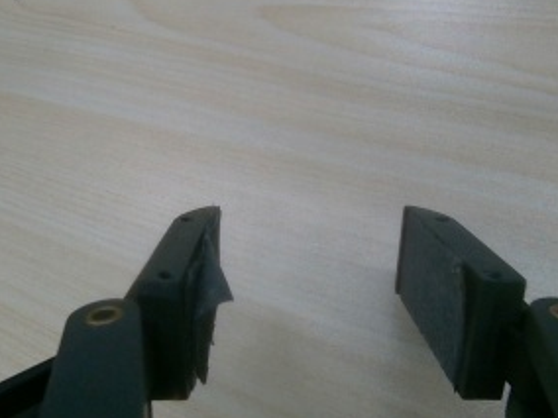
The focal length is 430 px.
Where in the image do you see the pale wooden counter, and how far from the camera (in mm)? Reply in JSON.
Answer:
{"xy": [268, 81], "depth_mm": 166}

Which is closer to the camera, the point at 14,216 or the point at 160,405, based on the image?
the point at 160,405

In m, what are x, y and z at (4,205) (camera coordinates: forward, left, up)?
(0.170, 0.111, 0.002)

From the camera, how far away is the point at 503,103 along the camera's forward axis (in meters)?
0.141

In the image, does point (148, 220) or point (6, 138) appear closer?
point (148, 220)

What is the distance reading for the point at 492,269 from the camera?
0.235 ft

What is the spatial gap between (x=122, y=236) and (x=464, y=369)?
0.119m

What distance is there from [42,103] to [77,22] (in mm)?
48

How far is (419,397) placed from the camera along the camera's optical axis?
113 millimetres

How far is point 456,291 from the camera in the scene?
2.94 inches

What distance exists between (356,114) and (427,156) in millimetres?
29

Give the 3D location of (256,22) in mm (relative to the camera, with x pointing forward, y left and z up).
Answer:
(180, 10, 79)

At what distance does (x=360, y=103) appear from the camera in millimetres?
153

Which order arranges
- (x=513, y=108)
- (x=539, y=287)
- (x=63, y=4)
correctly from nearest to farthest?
1. (x=539, y=287)
2. (x=513, y=108)
3. (x=63, y=4)

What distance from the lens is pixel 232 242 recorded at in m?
0.142

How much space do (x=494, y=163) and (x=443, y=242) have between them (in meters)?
0.067

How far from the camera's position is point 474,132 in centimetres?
13.9

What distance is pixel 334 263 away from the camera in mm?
132
